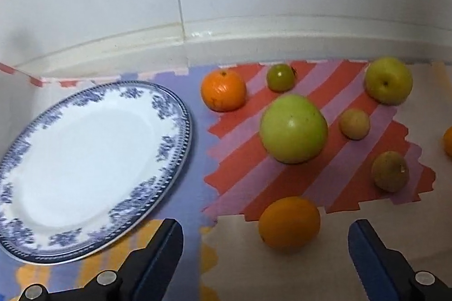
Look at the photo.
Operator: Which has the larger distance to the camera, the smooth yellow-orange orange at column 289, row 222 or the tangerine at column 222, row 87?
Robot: The tangerine.
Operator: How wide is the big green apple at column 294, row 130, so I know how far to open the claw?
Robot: 4.8 centimeters.
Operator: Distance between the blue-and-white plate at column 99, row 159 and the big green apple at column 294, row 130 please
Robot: 17.0 centimeters.
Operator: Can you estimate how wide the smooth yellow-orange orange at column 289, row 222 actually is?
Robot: 3.6 centimeters.
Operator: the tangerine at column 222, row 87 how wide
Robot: 4.2 centimeters.
